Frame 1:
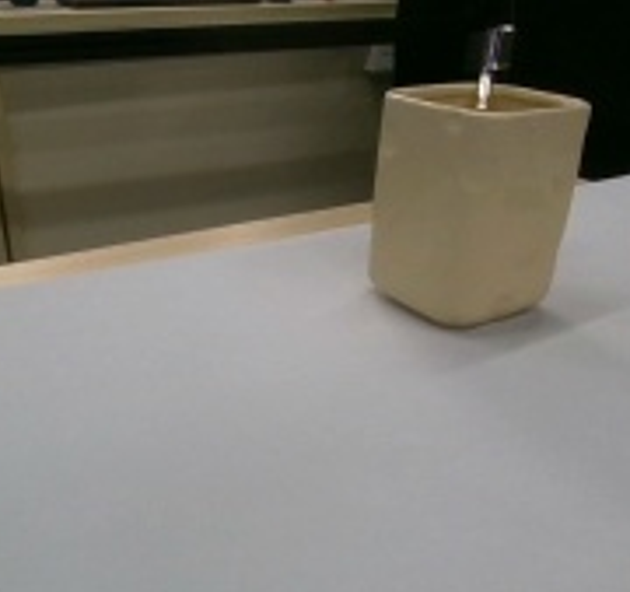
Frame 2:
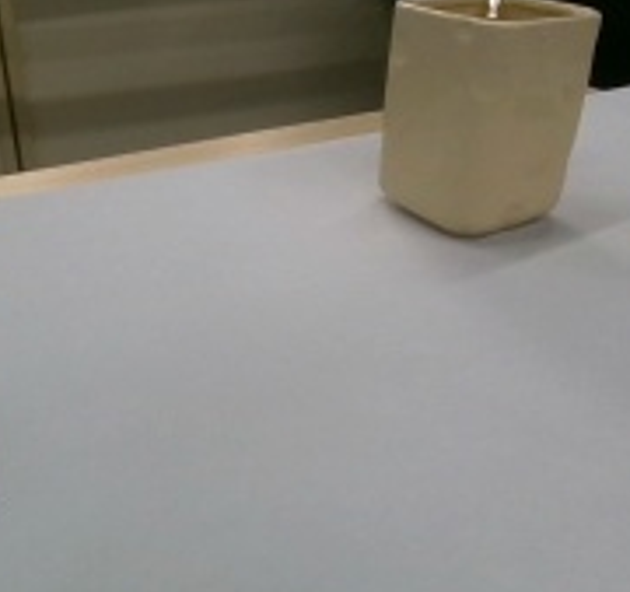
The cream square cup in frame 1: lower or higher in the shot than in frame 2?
lower
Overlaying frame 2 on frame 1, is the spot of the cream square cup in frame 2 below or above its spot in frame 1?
above
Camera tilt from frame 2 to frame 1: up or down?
up
